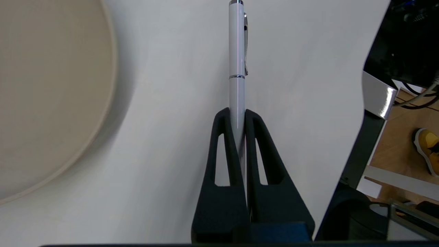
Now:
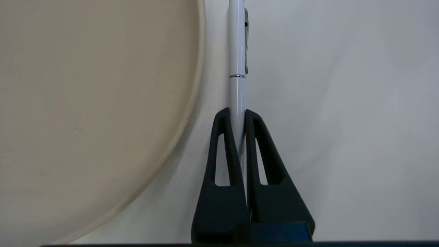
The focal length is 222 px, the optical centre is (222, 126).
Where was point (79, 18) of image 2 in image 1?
[32, 41]
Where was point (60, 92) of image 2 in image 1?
[18, 93]
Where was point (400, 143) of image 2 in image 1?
[284, 130]
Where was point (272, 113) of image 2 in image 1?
[182, 107]
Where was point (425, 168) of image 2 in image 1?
[305, 148]
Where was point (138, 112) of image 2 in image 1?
[78, 107]
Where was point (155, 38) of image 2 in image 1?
[89, 55]
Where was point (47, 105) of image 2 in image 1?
[8, 103]
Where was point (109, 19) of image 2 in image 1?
[55, 41]
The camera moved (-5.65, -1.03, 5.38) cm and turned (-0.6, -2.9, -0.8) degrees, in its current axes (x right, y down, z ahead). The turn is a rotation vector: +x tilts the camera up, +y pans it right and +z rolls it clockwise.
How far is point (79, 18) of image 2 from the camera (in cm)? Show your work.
Match in image 1: (32, 41)
Lens distortion: small
Without the rotation = (32, 41) rotated by (0.6, 2.9, 0.8) degrees = (51, 39)
Disparity in x = 51 − 79 = -28 px
Pixels from centre = 51 − 222 = -171 px
Depth = (focal length × move right − pixels from centre × move ahead) / disparity = (222 × (-5.65) − (-171) × 5.38) / (-28) = (-1254.3 − (-919.98)) / (-28) = -334.32 / (-28) = 11.9 cm
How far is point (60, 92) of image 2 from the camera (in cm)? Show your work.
Match in image 1: (18, 93)
Lens distortion: small
Without the rotation = (18, 93) rotated by (0.6, 2.9, 0.8) degrees = (38, 89)
Disparity in x = 38 − 60 = -22 px
Pixels from centre = 38 − 222 = -184 px
Depth = (focal length × move right − pixels from centre × move ahead) / disparity = (222 × (-5.65) − (-184) × 5.38) / (-22) = (-1254.3 − (-989.92)) / (-22) = -264.38 / (-22) = 12.0 cm
